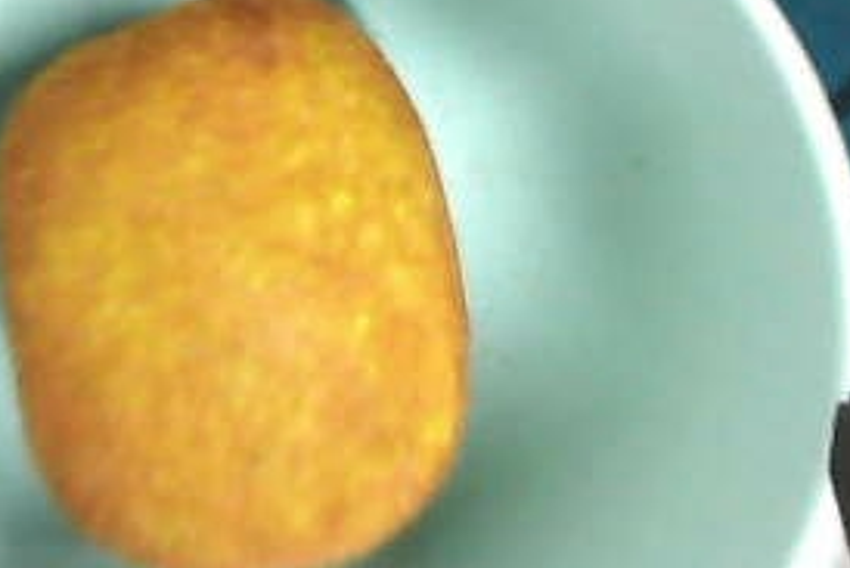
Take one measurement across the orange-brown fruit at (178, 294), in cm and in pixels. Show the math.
Actual span ≈ 5.4 cm
Edges: (12, 322), (455, 248)
Apparent span = sqrt((455 - 12)^2 + (322 - 248)^2) = 449 px
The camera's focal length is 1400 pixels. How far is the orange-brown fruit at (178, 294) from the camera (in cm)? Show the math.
Depth = focal length * actual span / apparent span = 1400 * 5.4 / 449 = 16.8 cm
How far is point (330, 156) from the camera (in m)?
0.164
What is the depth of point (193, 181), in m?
0.162
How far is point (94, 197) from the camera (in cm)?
16.2
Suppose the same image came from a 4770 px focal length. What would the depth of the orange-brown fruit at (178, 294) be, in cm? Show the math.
Depth = focal length * actual span / apparent span = 4770 * 5.4 / 449 = 57.4 cm
